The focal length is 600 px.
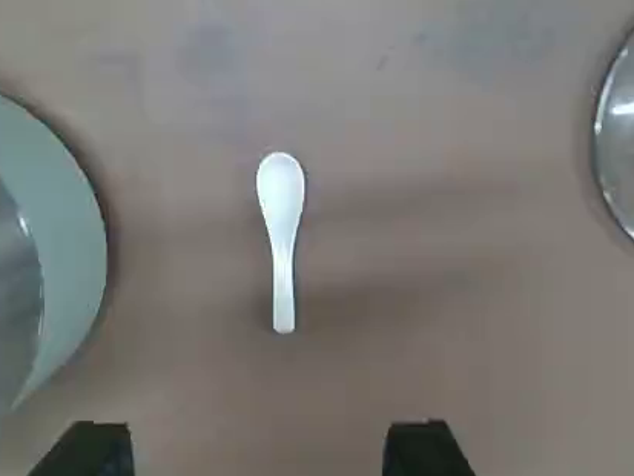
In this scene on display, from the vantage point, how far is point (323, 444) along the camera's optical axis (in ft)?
1.668

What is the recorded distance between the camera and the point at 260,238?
472 mm

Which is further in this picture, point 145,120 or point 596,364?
point 596,364

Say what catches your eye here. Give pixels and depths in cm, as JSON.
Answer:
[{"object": "white spoon", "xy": [283, 243], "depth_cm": 46.3}, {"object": "steel steamer", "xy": [37, 243], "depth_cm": 33.5}]

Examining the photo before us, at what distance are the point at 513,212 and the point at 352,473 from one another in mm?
261

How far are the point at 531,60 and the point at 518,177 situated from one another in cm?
8.8

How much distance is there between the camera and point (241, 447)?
19.96 inches

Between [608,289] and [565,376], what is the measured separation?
82 mm

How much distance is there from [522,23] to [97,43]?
31.7 cm

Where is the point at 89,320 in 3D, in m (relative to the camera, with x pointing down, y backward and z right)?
(0.061, -0.432, -0.168)

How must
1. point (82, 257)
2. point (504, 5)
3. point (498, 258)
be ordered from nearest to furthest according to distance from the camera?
point (82, 257) → point (504, 5) → point (498, 258)

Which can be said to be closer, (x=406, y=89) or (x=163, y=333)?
(x=406, y=89)

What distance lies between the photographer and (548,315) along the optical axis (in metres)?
0.492

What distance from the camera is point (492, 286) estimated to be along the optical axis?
48.5cm

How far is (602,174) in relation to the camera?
463mm

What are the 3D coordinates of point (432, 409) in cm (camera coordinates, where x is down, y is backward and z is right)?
(14.6, -50.5, 9.8)

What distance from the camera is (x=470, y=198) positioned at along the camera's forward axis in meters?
0.471

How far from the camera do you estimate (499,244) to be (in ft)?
1.571
